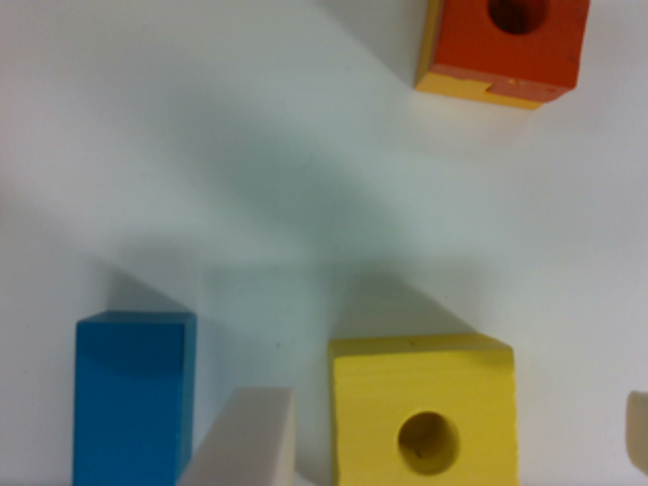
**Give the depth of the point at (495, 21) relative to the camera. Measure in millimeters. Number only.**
189

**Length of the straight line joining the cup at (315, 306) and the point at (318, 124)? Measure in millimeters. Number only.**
no cup in this image

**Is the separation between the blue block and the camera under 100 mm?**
no

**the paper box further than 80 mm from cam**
no paper box visible

